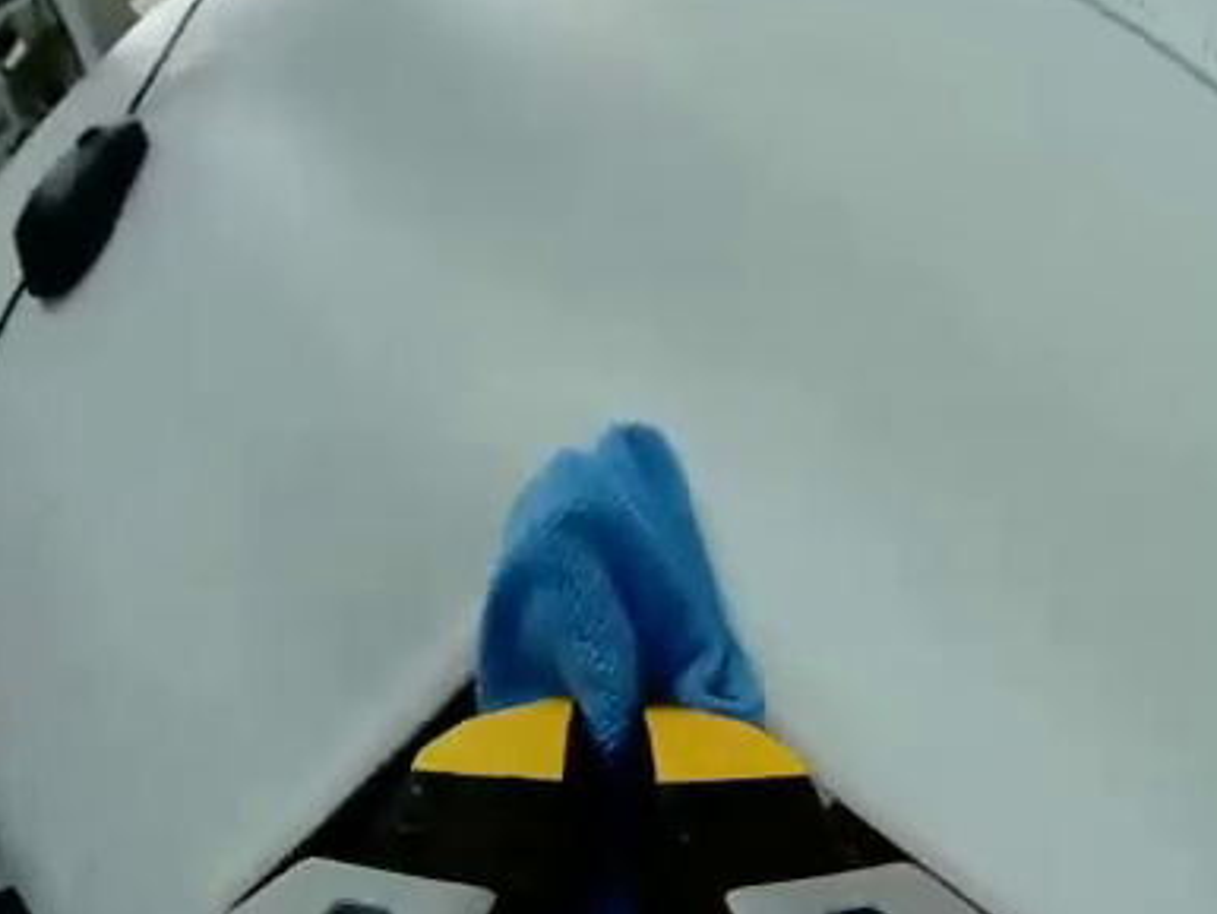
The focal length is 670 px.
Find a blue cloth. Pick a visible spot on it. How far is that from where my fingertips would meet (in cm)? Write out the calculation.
Where the fingertips would meet: pixel (630, 679), depth ≈ 12.8 cm
Blue cloth: pixel (605, 615), depth ≈ 11.6 cm
Ahead = object depth − fingertip depth = 11.6 − 12.8 = -1.2 cm
Right of the fingertips ≈ -0.6 cm
Down from the fingertips ≈ -1.8 cm
Total distance = √(ahead² + right² + down²) = √((-1.2)² + (-0.6)² + (-1.8)²) = 2.2 cm
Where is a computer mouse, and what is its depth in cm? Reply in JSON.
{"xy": [64, 232], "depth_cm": 23.3}
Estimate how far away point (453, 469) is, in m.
0.165
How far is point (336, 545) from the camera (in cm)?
16.5
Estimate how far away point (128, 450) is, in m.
0.196
